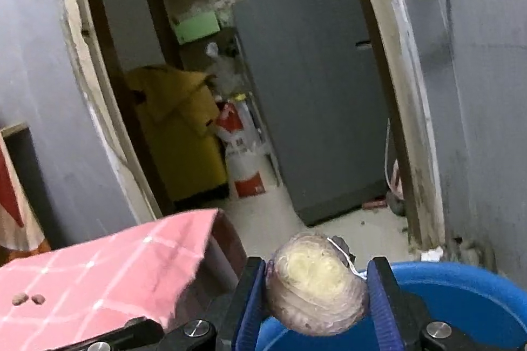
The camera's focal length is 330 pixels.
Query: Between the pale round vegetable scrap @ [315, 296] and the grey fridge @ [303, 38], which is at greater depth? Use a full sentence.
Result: Between the pale round vegetable scrap @ [315, 296] and the grey fridge @ [303, 38], the more distant from the lens is the grey fridge.
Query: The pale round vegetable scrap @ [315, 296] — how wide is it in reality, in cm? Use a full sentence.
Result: The true width of the pale round vegetable scrap @ [315, 296] is 3.3cm.
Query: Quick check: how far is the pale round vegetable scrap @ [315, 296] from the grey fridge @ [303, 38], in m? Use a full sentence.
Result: The distance from the pale round vegetable scrap @ [315, 296] to the grey fridge @ [303, 38] is 1.030m.
